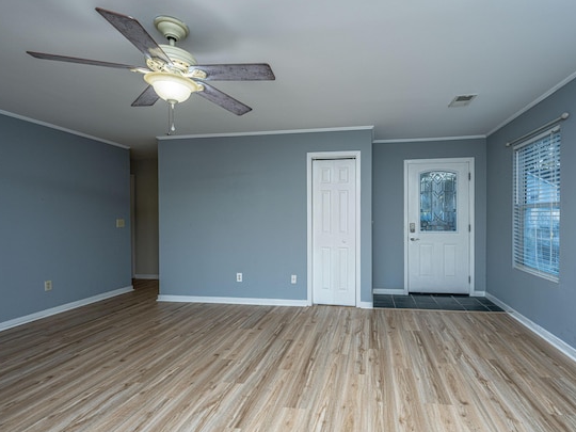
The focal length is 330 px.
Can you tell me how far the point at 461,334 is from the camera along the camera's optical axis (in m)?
3.48

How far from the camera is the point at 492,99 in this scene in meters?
3.46

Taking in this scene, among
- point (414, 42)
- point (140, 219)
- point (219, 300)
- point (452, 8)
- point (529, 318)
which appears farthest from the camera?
point (140, 219)

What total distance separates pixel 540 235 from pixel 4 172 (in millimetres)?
5899

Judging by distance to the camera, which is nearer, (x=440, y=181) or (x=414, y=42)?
(x=414, y=42)

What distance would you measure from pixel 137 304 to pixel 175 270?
0.71 metres

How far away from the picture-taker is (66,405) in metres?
2.12

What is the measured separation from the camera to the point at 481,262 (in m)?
5.10

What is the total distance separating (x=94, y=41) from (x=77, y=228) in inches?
126

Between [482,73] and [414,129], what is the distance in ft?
6.04

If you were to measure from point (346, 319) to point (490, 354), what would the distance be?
149 centimetres

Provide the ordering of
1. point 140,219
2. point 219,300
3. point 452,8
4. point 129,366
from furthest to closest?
point 140,219
point 219,300
point 129,366
point 452,8

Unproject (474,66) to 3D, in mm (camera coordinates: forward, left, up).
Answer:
(2673, -1466, 1181)

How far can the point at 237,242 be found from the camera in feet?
15.6

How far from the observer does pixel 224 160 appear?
15.8 ft

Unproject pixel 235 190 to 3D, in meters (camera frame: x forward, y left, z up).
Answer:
(4.79, 0.78, 0.37)

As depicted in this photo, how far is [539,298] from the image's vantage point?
350 centimetres

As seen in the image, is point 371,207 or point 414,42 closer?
point 414,42

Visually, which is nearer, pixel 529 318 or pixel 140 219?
pixel 529 318

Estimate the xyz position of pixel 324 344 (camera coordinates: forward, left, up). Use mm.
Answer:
(3236, -355, -1255)

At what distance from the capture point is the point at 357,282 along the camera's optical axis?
4509 mm

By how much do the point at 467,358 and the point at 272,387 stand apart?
173 cm

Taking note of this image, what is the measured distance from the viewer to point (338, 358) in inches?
114
